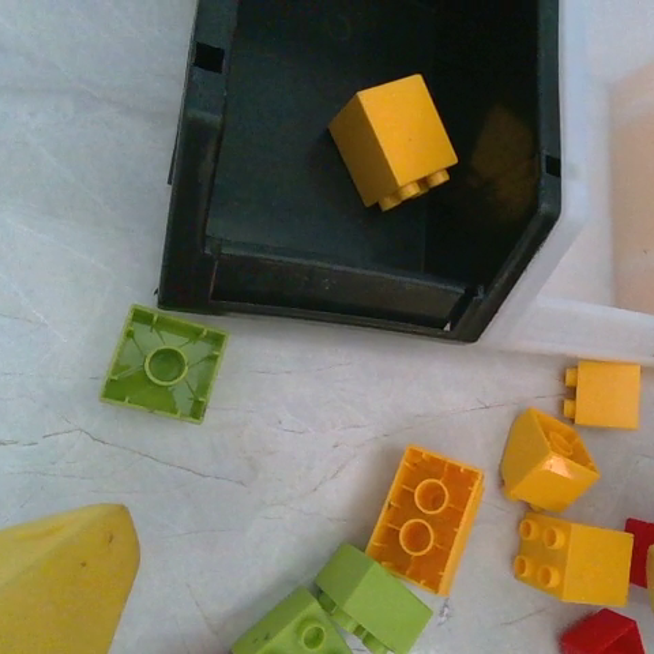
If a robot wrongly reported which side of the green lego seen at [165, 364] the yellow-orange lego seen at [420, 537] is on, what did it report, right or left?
Left.
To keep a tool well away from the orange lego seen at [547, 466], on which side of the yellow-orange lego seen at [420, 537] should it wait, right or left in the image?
Left.
